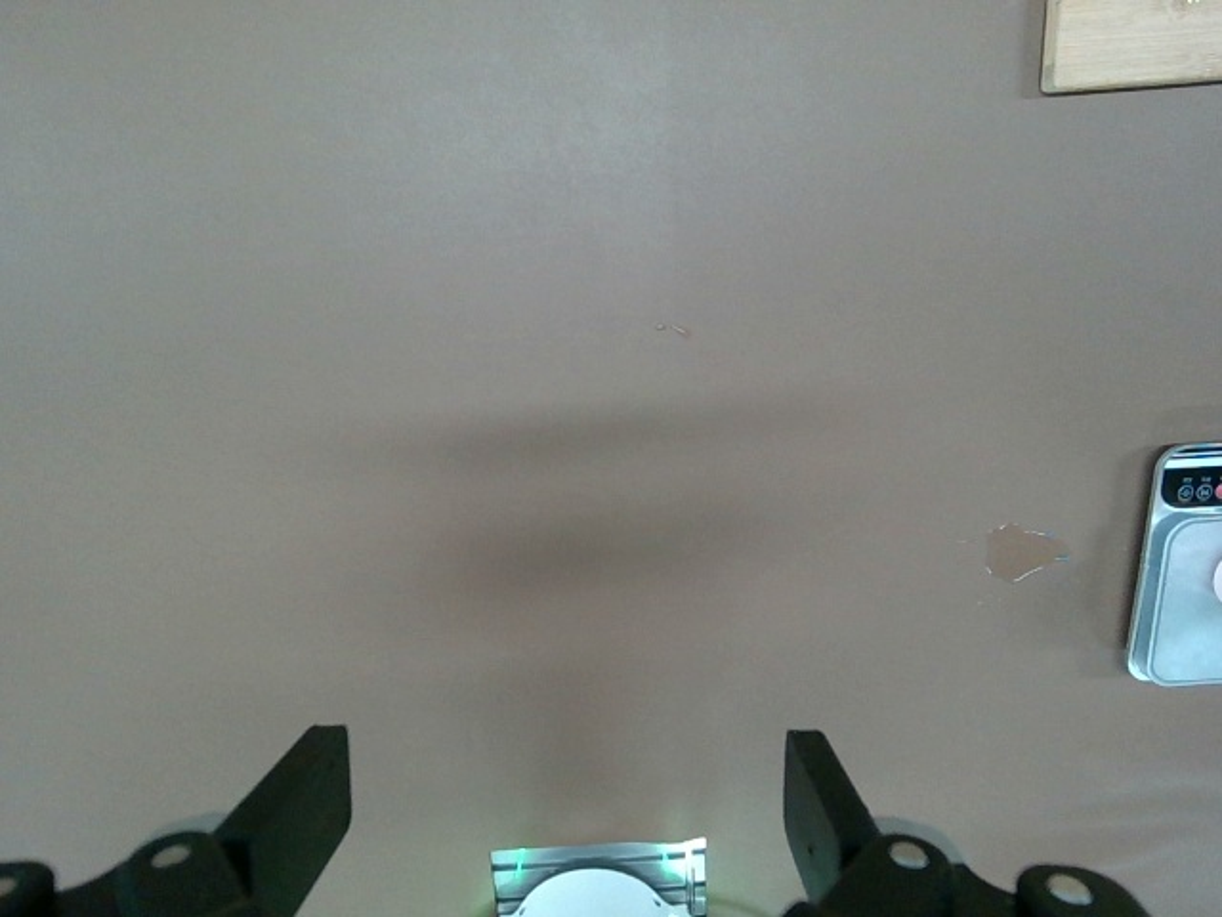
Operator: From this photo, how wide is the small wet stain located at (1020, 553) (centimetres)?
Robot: ~5.4 centimetres
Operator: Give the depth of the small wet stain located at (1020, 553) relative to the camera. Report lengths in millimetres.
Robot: ~595 millimetres
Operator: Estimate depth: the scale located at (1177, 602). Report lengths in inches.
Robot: ~22.5 inches
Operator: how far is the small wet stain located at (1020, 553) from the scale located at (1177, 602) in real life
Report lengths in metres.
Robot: ~0.118 metres
